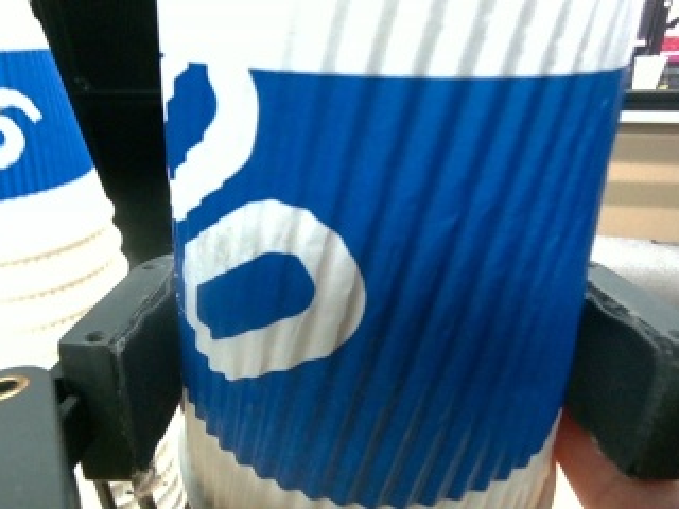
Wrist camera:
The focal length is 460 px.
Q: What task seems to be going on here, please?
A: A gripper seems to be grasping a ribbed paper cup.
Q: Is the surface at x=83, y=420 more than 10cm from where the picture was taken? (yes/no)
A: No
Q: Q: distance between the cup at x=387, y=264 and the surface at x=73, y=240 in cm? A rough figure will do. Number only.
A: 18
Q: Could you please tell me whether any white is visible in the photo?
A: Yes, white is visible.
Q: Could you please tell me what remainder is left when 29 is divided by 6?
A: A remainder of 5
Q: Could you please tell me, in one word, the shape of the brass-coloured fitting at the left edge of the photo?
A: Round
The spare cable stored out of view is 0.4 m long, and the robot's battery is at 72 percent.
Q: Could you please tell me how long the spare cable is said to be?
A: The spare cable is said to be 0.4 m long.
